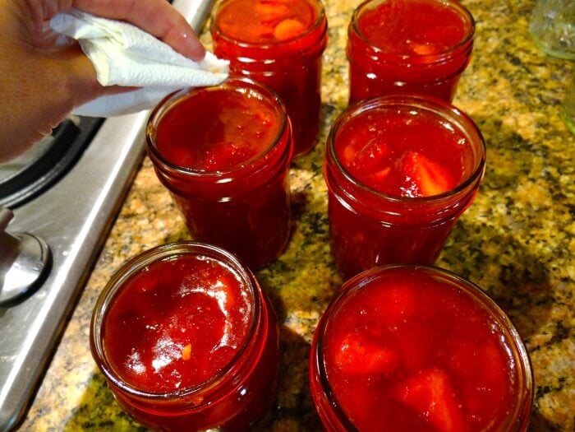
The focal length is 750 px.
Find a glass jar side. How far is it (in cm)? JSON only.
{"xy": [234, 190], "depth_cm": 31.0}
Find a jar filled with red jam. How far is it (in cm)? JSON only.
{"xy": [418, 357], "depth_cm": 26.3}
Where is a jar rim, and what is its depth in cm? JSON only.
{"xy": [466, 289], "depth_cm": 27.6}
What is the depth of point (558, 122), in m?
0.391
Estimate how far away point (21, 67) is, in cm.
26.7
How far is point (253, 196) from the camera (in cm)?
31.8
